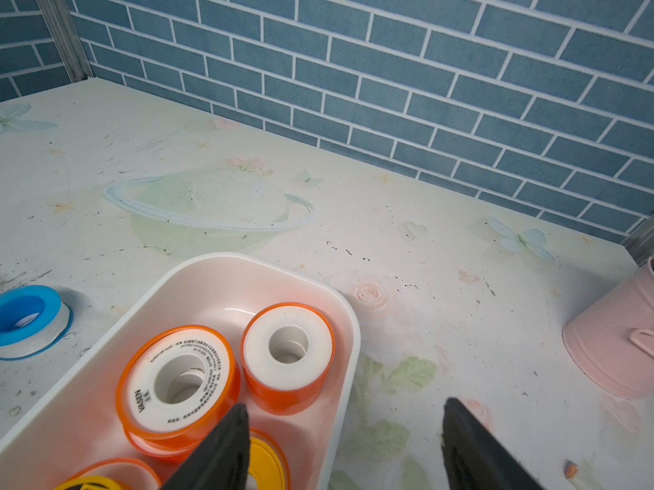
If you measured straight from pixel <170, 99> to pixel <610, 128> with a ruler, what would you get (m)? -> 0.846 m.
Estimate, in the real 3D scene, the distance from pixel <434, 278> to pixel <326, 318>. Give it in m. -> 0.189 m.
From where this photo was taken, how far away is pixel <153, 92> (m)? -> 0.653 m.
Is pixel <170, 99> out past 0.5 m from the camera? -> Yes.
